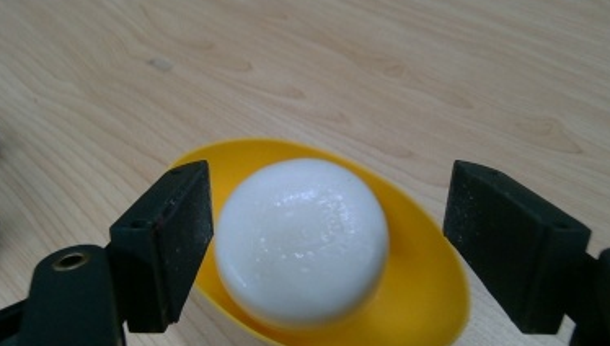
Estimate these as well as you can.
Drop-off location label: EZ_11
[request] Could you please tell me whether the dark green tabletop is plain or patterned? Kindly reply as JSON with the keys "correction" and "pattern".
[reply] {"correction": "The tabletop is light tan, not dark green", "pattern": "wood grain"}
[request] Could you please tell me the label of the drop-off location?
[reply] EZ_11
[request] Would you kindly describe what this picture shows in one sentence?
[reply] A smooth, round white object sits in a yellow dish on a light wood-grain surface, between two black gripper fingers.
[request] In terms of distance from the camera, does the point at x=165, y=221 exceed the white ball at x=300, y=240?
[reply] No
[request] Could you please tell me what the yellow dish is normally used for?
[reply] Holding things
